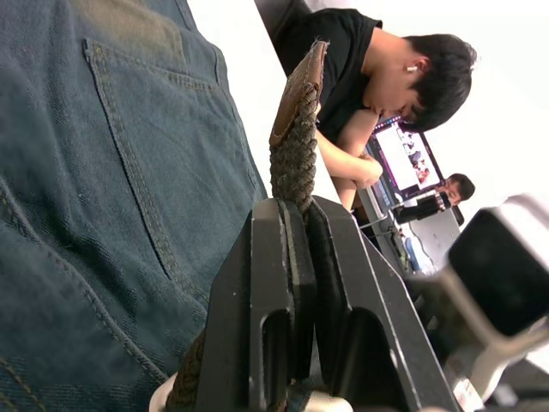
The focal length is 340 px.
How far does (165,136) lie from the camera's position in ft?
0.80

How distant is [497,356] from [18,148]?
0.730 ft

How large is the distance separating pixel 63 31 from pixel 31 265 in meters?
0.13

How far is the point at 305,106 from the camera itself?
9.2cm

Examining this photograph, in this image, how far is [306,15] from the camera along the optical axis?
946 mm

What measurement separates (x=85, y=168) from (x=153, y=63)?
121 mm

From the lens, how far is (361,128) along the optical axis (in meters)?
1.02

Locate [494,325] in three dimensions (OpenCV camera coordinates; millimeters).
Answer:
(94, 52, 141)

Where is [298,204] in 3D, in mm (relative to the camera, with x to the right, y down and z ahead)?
(6, 0, 85)

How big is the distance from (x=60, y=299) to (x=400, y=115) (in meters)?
0.98

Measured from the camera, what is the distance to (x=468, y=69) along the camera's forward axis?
2.789 feet

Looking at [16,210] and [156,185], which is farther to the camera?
[156,185]

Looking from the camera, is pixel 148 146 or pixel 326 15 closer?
pixel 148 146

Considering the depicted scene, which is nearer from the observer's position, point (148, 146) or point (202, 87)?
point (148, 146)

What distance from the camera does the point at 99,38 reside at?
21.4cm

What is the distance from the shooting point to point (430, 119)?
0.91m

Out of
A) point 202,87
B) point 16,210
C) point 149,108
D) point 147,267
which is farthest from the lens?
point 202,87

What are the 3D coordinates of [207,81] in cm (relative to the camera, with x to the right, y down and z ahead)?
(-6.2, -11.5, 31.7)

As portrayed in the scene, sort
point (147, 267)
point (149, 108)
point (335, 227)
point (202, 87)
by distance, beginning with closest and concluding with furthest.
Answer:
1. point (335, 227)
2. point (147, 267)
3. point (149, 108)
4. point (202, 87)

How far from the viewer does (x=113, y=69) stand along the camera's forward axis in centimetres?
21.7

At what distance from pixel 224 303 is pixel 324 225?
0.03 meters

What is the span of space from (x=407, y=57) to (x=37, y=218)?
97.5 cm

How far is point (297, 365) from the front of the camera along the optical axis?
6.4 cm
